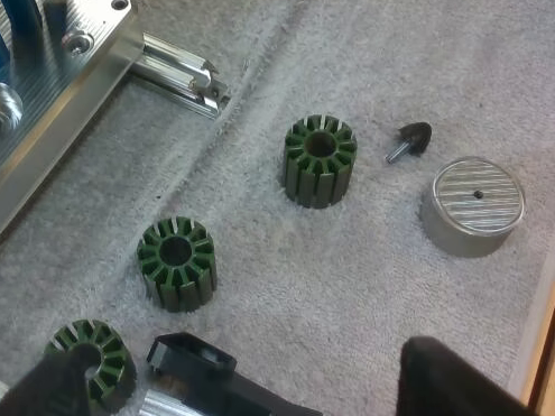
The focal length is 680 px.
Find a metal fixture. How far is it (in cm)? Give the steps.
Pixel: (473, 201)
Opposite edges: (438, 246), (502, 168)
Apparent span = √((502 − 438)² + (246 − 168)²) = 101 px
Real span ≈ 5.3 cm
Depth = focal length × real span / apparent span = 680 × 5.3 / 101 = 35.7 cm
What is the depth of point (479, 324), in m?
0.35
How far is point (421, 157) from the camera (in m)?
0.40
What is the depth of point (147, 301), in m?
0.36
